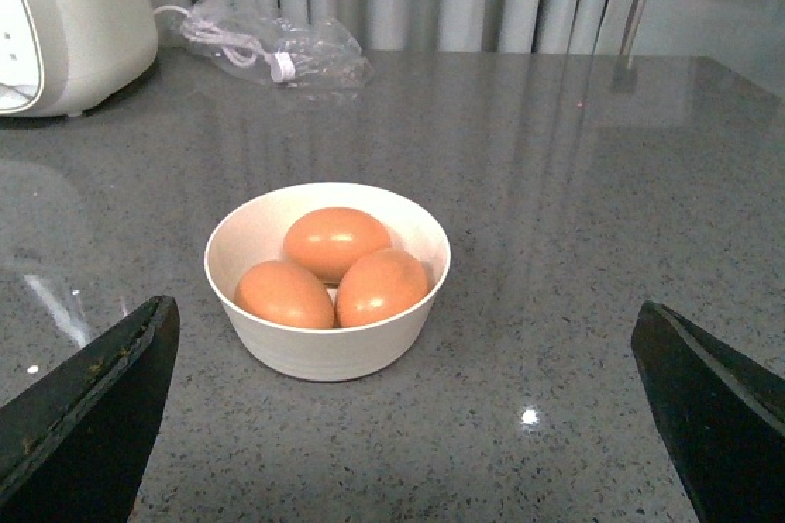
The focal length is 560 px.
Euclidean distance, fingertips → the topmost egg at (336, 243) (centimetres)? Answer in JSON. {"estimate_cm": 19.0}
